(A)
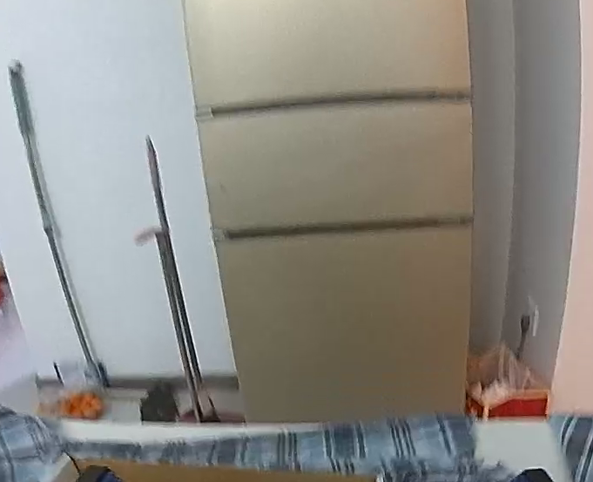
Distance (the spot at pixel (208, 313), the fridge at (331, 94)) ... 0.96 m
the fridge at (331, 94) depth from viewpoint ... 0.97 m
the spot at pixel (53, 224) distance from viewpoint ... 1.65 m
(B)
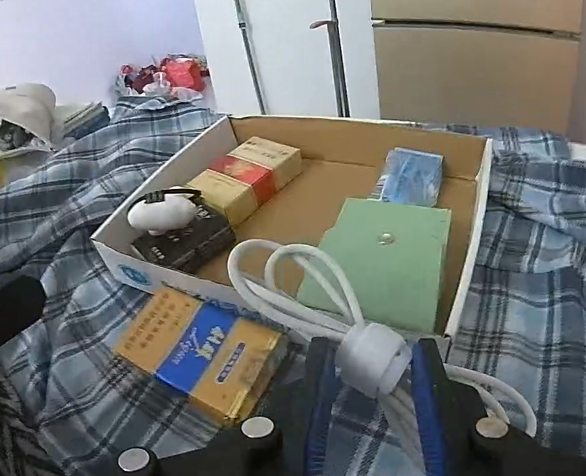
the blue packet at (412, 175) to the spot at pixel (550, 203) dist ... 0.11 m
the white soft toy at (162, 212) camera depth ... 0.26 m
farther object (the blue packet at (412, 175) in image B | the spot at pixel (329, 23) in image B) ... The spot at pixel (329, 23) in image B
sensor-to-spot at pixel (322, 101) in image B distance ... 1.70 m
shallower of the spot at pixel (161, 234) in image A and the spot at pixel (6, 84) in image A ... The spot at pixel (161, 234) in image A
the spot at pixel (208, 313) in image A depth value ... 1.71 m
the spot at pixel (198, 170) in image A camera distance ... 1.56 m
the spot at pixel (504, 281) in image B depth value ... 0.22 m
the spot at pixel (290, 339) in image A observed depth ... 1.13 m
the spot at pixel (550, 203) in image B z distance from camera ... 0.26 m
